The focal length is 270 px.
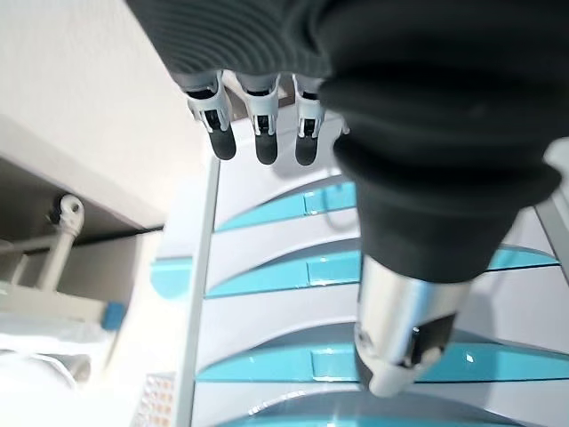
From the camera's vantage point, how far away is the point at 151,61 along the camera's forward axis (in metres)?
0.639

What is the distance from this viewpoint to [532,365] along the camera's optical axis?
0.229 m

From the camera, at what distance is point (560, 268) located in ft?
0.829

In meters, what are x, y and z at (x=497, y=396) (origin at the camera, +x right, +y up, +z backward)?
(0.180, -0.134, -0.229)

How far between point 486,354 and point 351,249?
0.155 m

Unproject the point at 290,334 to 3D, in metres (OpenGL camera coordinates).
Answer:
(0.012, -0.116, -0.317)

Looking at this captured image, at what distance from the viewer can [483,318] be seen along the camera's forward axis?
0.257 m

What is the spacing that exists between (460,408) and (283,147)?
40.6 centimetres

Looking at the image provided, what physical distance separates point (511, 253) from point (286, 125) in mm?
372

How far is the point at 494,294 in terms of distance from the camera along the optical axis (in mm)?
263

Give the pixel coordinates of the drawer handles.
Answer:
[328,268]

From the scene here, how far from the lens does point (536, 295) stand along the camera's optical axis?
9.87 inches

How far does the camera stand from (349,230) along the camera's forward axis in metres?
0.340

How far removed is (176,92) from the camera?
706 mm
